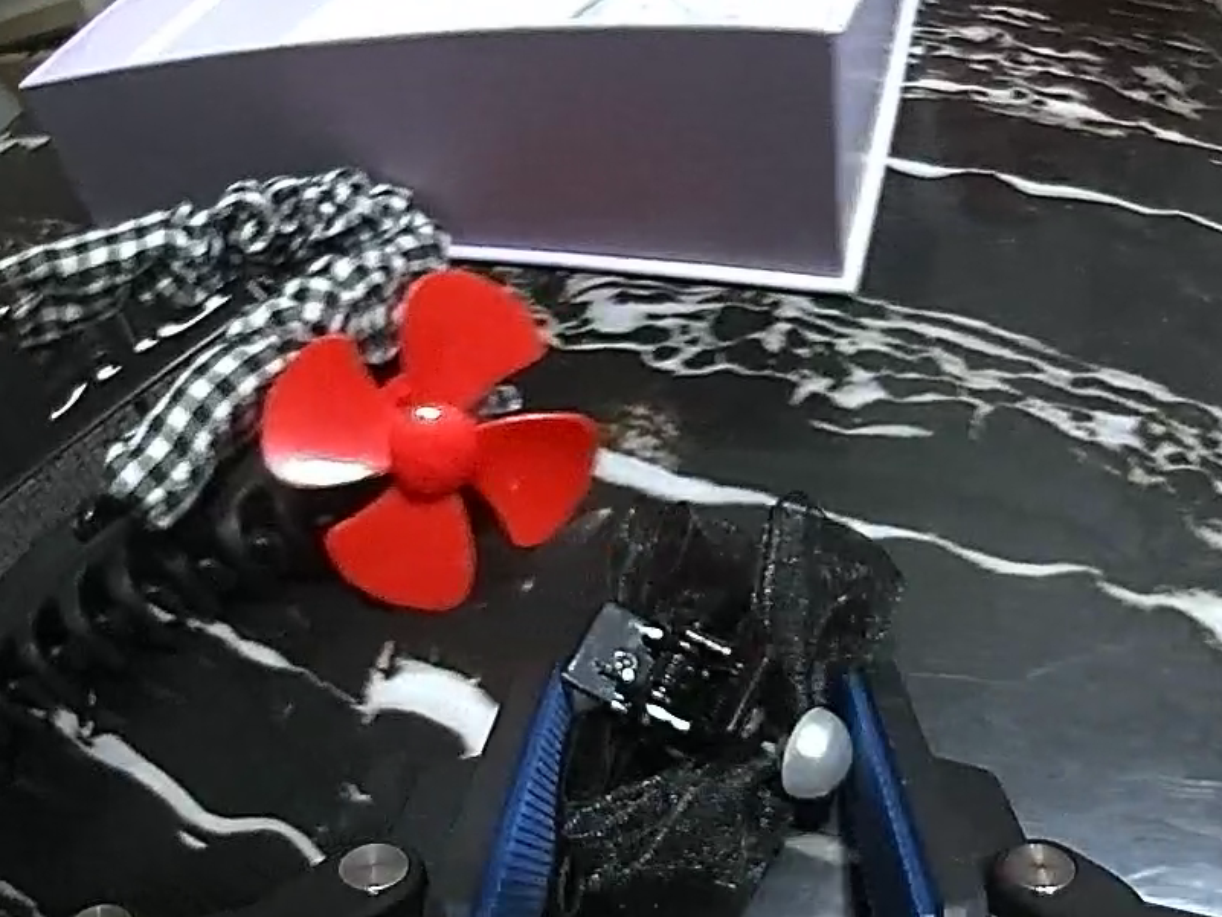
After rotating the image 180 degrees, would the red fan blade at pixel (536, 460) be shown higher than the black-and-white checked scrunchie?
Yes
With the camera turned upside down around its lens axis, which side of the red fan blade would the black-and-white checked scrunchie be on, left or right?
Right
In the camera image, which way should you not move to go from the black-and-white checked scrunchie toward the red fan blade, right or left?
Left
